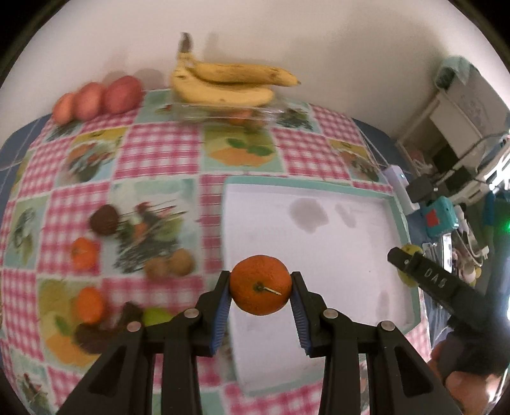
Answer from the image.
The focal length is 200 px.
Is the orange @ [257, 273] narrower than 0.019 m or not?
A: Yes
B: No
B
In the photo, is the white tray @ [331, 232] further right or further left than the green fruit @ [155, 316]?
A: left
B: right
B
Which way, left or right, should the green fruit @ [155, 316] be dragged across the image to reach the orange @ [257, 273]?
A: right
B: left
A
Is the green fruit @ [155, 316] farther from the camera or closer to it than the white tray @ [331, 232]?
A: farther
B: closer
B
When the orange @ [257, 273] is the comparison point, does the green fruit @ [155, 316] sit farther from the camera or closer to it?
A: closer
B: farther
B
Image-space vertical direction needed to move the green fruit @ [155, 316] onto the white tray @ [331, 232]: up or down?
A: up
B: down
A
